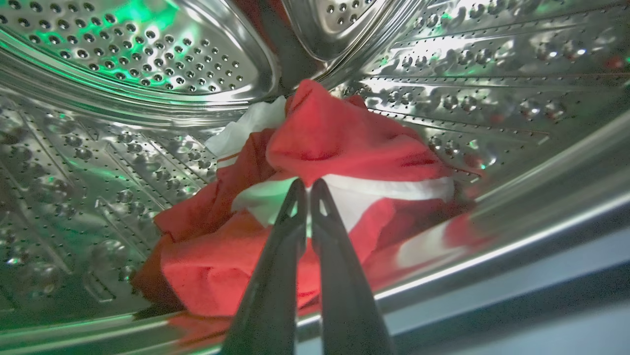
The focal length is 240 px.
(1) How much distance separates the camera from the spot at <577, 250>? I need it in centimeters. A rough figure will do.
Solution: About 10 centimeters.
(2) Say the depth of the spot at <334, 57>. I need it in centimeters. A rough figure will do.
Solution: About 34 centimeters.
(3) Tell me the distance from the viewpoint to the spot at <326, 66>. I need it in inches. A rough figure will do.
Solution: About 14 inches.
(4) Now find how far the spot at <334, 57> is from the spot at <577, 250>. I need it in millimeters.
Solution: About 326 millimeters.
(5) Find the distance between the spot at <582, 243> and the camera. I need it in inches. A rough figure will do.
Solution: About 4 inches.
